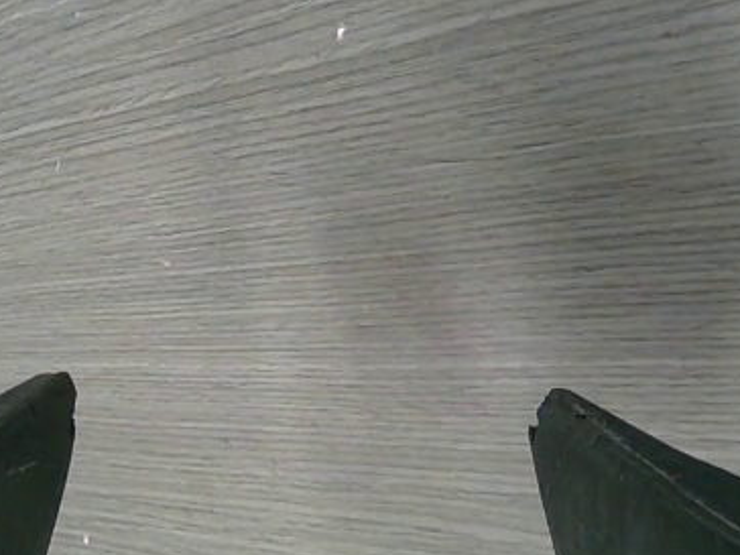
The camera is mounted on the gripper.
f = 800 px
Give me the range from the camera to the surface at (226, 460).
It's roughly 255mm from the lens.

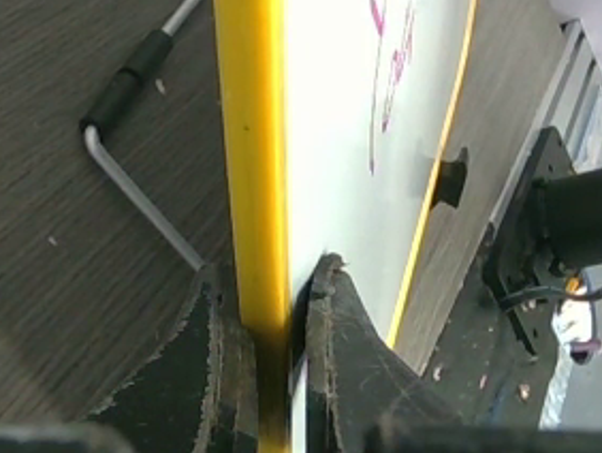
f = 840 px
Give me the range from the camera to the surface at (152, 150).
It's roughly 297mm from the lens.

